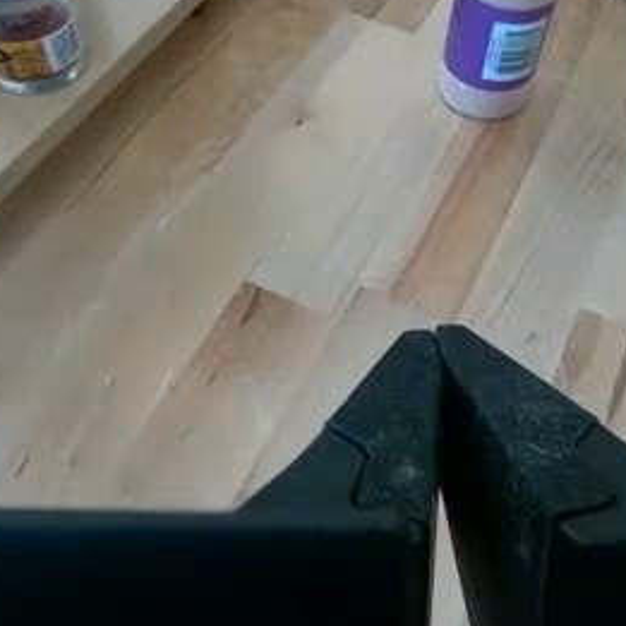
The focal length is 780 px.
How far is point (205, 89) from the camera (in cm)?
39.8
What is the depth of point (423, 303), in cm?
32.9
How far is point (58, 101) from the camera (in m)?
0.326
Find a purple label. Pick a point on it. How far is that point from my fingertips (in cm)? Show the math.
Where the fingertips would meet: at (424, 365), depth ≈ 11.0 cm
Purple label: at (495, 44), depth ≈ 35.6 cm
Ahead = object depth - fingertip depth = 35.6 - 11.0 = 24.6 cm
Right of the fingertips ≈ 5.5 cm
Down from the fingertips ≈ -10.4 cm
Total distance = sqrt(ahead^2 + right^2 + down^2) = sqrt(24.6^2 + 5.5^2 + (-10.4)^2) = 27.3 cm
